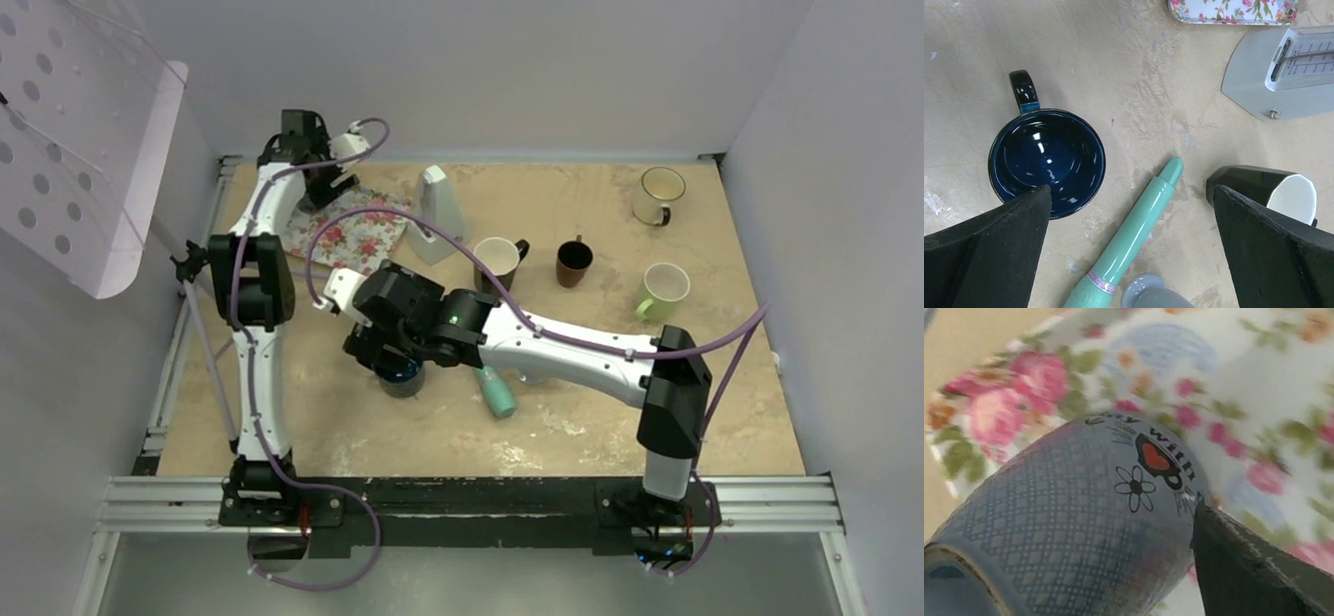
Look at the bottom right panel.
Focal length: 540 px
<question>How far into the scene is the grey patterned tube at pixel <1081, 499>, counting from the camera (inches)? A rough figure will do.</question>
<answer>Approximately 6 in</answer>
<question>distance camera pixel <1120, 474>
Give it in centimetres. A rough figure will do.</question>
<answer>Approximately 15 cm</answer>
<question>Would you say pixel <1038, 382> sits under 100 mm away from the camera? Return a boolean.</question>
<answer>False</answer>
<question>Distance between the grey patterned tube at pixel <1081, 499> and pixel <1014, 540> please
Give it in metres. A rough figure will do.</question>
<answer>Approximately 0.02 m</answer>
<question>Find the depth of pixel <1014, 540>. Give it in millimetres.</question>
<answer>Approximately 128 mm</answer>
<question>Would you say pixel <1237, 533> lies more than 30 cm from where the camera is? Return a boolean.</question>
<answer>False</answer>
